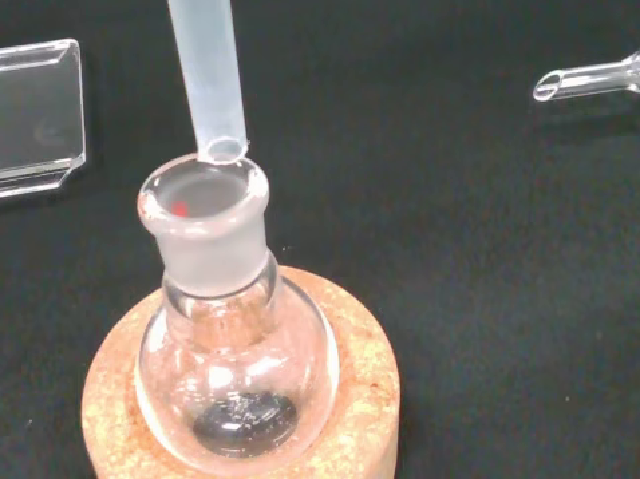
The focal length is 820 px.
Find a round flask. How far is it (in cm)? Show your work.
Position in the image: (238, 355)
Edge pixels: (154, 314), (324, 318)
Apparent size = √((324 - 154)² + (318 - 314)²) = 170 px
True size ≈ 4.1 cm
Depth = focal length × true size / apparent size = 820 × 4.1 / 170 = 19.8 cm
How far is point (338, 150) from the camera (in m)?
0.321
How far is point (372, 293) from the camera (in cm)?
26.3
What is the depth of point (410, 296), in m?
0.261
